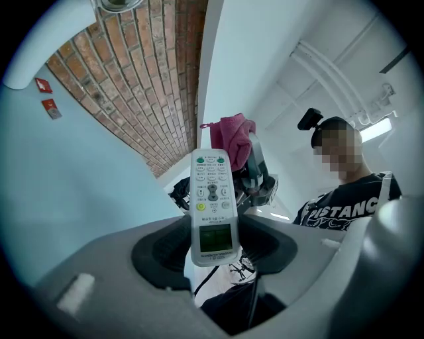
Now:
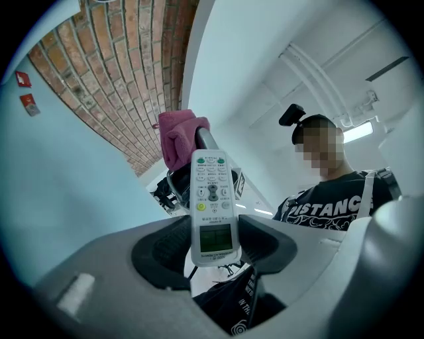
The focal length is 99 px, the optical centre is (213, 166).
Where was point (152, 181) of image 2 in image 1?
[168, 183]
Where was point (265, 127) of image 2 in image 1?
[282, 128]
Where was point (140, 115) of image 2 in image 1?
[158, 120]
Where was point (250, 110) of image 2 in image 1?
[265, 111]
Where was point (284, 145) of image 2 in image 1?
[302, 146]
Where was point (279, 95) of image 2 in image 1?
[295, 95]
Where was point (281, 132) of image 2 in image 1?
[299, 133]
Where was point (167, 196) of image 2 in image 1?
[184, 198]
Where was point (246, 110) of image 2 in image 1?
[262, 111]
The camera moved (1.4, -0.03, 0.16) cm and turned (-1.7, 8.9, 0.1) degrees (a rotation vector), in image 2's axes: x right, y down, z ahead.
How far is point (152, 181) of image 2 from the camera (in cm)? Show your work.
In image 1: (168, 183)
Lens distortion: too large to triangulate
Estimated depth: about 143.6 cm
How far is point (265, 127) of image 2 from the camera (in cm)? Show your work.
In image 1: (282, 128)
Lens distortion: too large to triangulate
Estimated depth: about 221.3 cm
